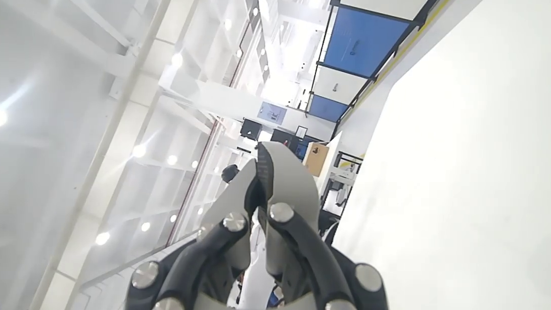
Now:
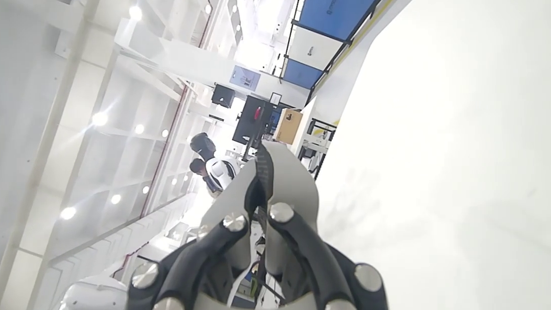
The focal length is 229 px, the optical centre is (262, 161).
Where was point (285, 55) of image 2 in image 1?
[311, 92]
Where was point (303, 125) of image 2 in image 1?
[330, 158]
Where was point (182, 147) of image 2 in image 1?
[210, 178]
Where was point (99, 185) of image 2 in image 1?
[132, 212]
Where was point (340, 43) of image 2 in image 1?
[365, 80]
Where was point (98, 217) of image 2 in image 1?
[128, 243]
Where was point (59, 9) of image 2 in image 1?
[116, 59]
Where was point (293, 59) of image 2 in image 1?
[319, 95]
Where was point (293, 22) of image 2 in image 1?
[318, 63]
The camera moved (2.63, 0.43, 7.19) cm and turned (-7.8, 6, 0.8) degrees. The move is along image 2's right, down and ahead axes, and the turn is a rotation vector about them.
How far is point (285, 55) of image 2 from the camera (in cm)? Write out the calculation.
Same point in image 1: (311, 92)
Lens distortion: small
Corrected for the turn = (311, 92) rotated by (7.8, -6, -0.8) degrees = (287, 57)
Shift in x = 287 − 285 = 2 px, too small to triangulate
Depth by eye ≈ 493.1 cm
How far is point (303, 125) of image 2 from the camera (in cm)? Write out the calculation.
Same point in image 1: (330, 158)
Lens distortion: small
Corrected for the turn = (330, 158) rotated by (7.8, -6, -0.8) degrees = (305, 126)
Shift in x = 305 − 303 = 2 px, too small to triangulate
Depth by eye ≈ 180.2 cm
